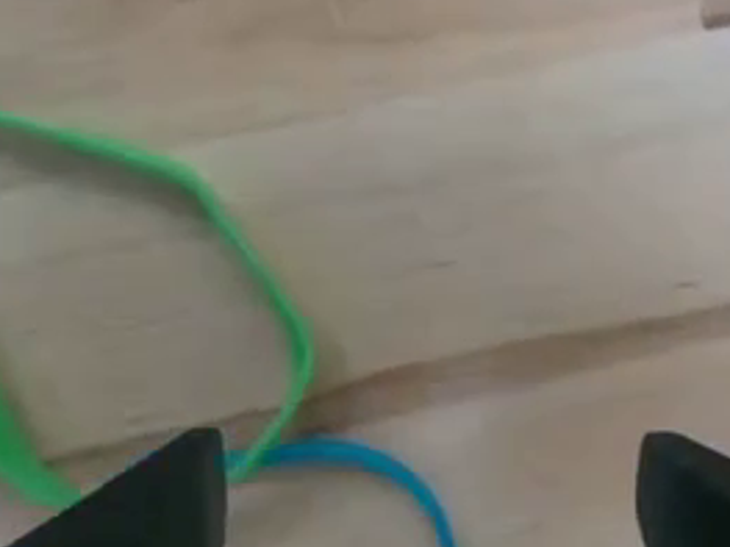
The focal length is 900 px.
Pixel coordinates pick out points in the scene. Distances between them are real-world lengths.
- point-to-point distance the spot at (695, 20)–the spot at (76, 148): 8.6 cm.
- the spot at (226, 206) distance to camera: 12.3 cm.
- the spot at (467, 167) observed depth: 12.5 cm.
